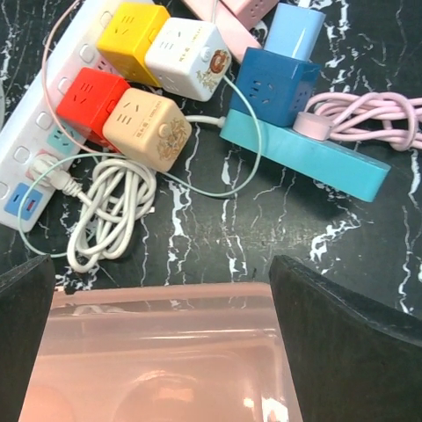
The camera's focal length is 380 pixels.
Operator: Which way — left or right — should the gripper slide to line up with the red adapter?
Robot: left
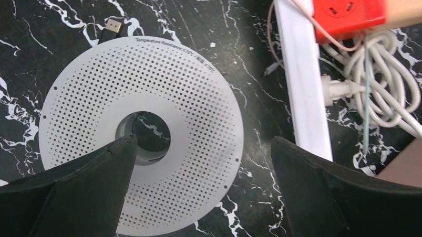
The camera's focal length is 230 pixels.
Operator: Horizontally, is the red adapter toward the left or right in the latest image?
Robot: right
